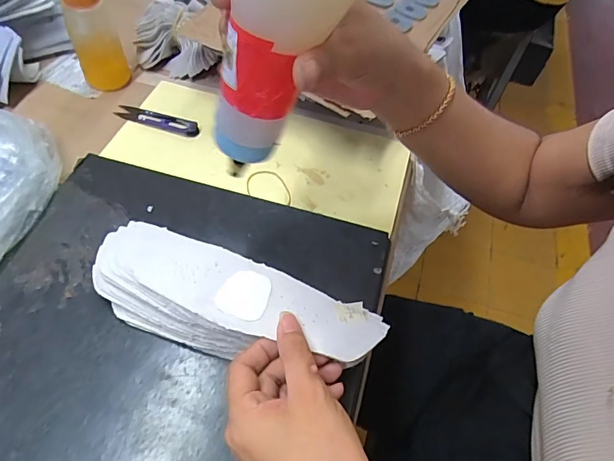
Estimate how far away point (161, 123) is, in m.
0.489
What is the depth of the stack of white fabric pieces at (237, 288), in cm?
31.8
